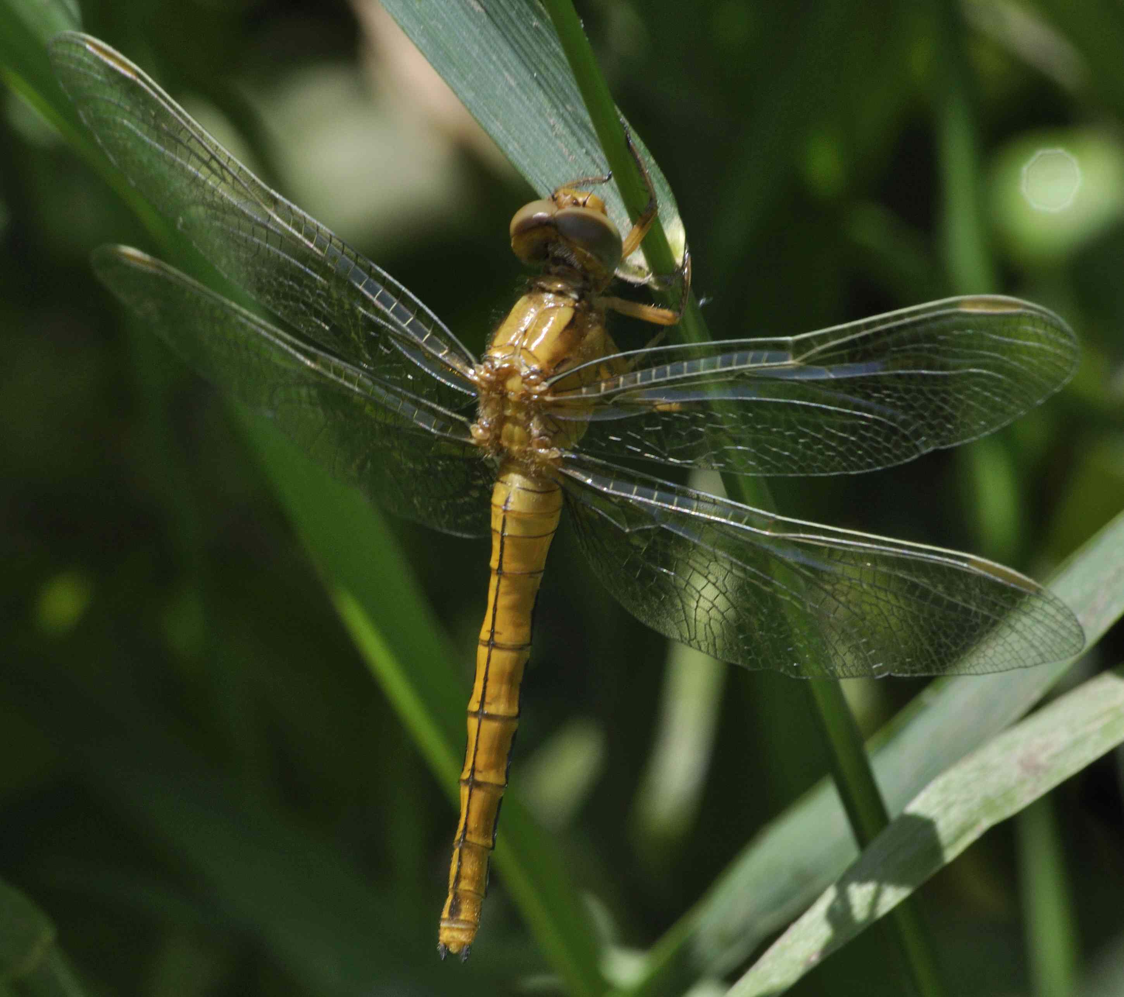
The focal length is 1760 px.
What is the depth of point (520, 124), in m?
0.09
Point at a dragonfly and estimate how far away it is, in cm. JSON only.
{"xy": [593, 434], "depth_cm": 10.3}
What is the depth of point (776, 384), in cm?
9.2
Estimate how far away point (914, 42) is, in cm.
13.4
